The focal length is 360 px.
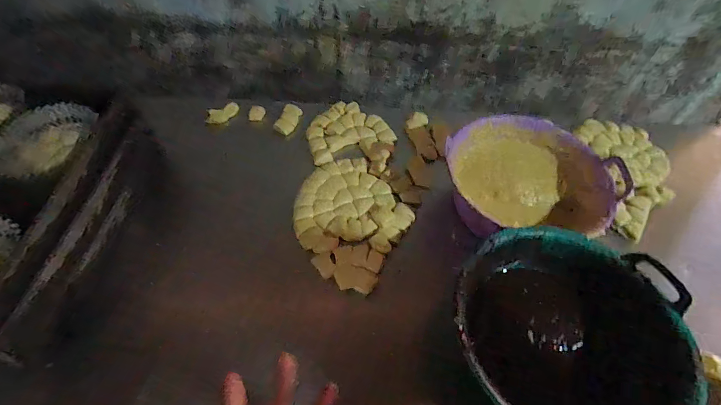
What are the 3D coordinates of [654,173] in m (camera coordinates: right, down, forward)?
(0.620, -0.061, 0.757)

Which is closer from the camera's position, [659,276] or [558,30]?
[659,276]

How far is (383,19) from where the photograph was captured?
3.303ft

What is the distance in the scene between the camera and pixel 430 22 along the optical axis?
1015mm

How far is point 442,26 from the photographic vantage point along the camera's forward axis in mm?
1020

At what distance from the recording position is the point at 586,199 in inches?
25.28

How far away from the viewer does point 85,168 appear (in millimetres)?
551

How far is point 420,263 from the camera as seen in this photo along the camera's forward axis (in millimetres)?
644

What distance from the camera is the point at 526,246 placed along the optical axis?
1.898 feet

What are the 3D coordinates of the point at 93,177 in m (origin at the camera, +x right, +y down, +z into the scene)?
(-0.421, -0.040, 0.566)

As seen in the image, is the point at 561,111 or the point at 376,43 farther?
the point at 561,111

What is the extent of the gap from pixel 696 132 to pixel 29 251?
1.897 m

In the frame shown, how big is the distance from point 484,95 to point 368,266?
80.9 centimetres

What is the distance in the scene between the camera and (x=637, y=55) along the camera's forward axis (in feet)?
3.502

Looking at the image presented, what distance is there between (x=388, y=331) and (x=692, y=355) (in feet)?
1.312

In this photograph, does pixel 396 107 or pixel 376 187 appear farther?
pixel 396 107

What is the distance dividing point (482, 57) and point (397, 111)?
0.993 feet

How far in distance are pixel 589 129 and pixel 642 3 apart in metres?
0.437

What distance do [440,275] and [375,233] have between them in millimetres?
139

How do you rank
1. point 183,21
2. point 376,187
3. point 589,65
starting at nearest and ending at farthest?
point 376,187, point 183,21, point 589,65

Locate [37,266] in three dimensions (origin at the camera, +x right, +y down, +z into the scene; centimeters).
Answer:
(-43.3, 8.6, 48.1)

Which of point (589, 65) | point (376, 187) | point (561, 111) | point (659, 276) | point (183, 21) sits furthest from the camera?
point (561, 111)

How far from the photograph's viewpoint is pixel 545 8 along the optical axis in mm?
981
